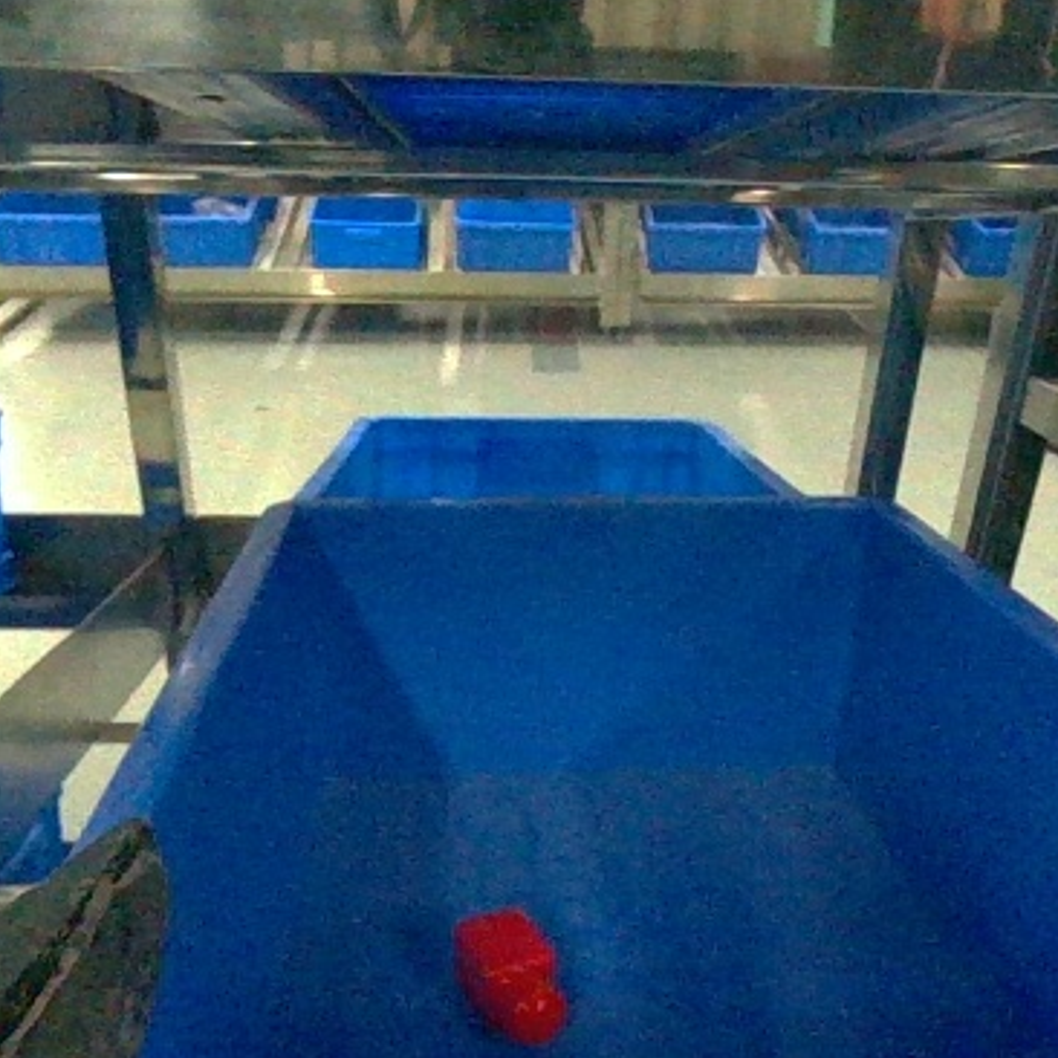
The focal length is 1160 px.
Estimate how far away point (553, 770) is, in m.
0.701
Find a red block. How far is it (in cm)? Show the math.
Location: (515, 972)
Edge pixels: (496, 912), (525, 1045)
Size in pixels = √((525 - 496)² + (1045 - 912)²) = 136 px
Actual size ≈ 5.7 cm
Distance from the camera = focal length · actual size / size in pixels = 1160 · 5.7 / 136 = 48.6 cm
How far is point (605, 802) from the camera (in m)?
0.670
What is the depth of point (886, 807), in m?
0.630
